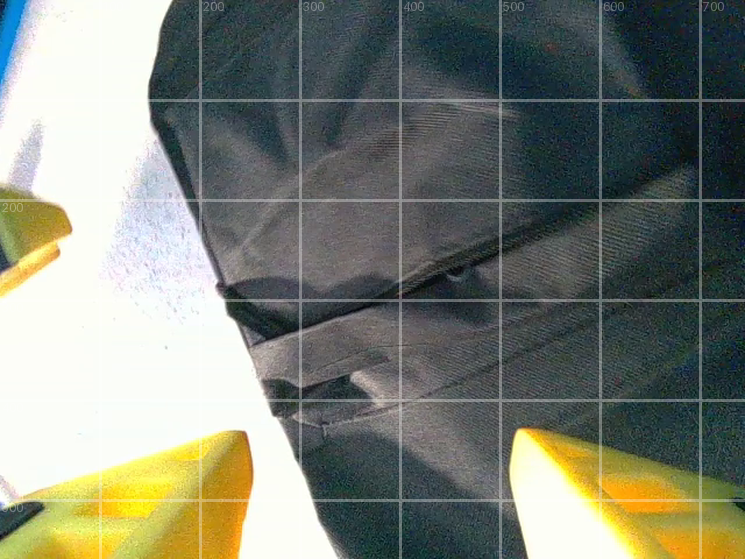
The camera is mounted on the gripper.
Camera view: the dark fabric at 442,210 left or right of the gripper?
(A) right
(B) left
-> (A)
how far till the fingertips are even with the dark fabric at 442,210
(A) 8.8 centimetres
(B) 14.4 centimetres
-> (A)
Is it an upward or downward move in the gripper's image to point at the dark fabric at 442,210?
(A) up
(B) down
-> (A)
